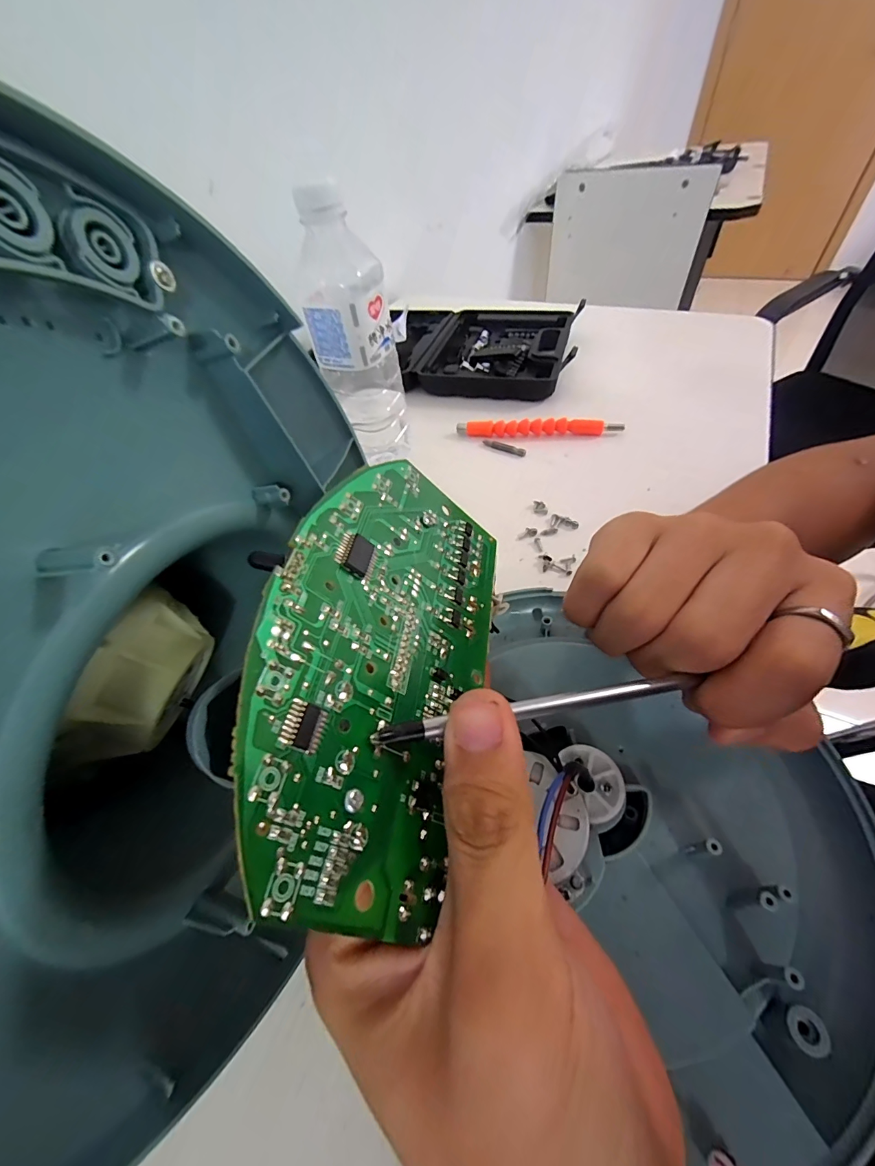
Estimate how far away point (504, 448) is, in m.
0.421
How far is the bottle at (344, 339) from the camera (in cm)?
35.4
